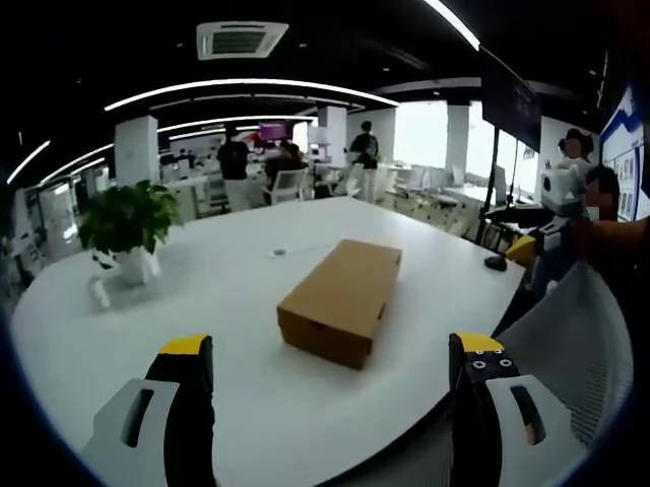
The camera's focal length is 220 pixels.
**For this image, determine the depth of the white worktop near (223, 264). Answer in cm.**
60.3 cm

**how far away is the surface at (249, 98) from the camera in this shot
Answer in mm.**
4732 mm

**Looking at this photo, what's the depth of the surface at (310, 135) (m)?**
3.641 m

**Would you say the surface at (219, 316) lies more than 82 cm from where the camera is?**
no

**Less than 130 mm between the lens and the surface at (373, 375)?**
no

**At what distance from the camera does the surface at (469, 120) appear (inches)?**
139.0 in

